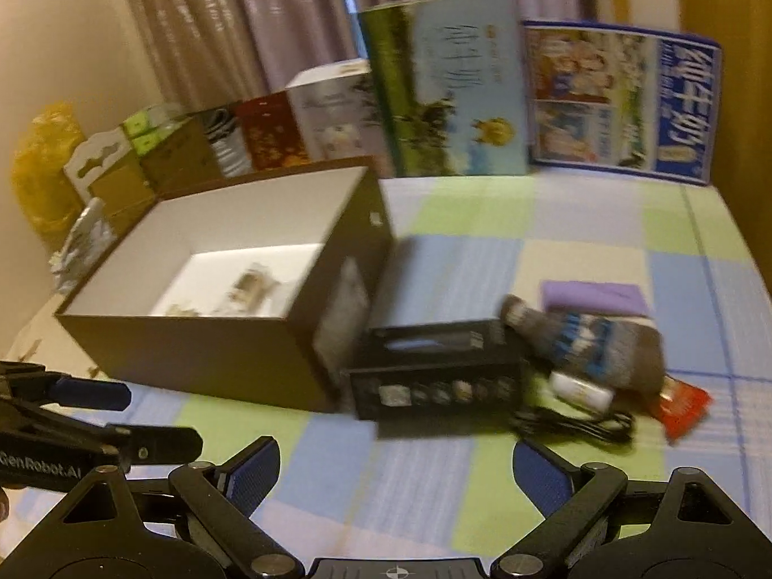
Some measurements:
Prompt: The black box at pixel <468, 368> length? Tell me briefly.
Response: 4.9 inches, roughly.

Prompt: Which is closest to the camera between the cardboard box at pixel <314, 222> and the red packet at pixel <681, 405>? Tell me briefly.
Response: The red packet, I think.

